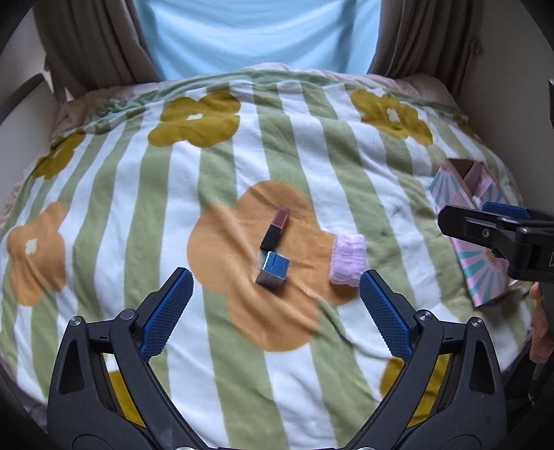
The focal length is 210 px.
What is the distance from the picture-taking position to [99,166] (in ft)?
1.32

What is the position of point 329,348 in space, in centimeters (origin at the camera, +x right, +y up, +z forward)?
(7.2, -18.8, 24.6)

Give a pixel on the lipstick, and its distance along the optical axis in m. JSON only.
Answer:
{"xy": [275, 228], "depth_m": 0.347}

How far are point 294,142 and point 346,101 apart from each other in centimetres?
26.8

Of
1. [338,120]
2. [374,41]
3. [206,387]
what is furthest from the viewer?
[374,41]

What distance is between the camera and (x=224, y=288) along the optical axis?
0.29m

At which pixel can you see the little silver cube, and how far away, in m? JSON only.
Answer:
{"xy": [273, 270], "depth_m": 0.288}

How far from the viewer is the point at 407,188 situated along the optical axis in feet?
1.33

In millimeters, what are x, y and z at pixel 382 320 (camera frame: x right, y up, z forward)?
(50, -52, 83)

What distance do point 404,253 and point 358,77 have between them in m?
0.69

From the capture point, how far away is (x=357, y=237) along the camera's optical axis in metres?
0.32

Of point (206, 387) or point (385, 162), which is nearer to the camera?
point (206, 387)

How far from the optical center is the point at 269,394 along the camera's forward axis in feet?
0.66

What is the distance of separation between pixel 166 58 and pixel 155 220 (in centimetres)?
87.2

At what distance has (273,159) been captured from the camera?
0.43 metres

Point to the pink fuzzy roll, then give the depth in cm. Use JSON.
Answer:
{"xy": [347, 260], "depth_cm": 29.4}

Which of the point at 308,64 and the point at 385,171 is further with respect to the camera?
the point at 308,64

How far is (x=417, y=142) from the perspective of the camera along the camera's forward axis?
0.45 m

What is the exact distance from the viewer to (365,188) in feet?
1.35

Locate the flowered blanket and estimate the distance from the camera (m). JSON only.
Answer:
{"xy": [156, 194], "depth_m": 0.374}

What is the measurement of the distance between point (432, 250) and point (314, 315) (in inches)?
10.62
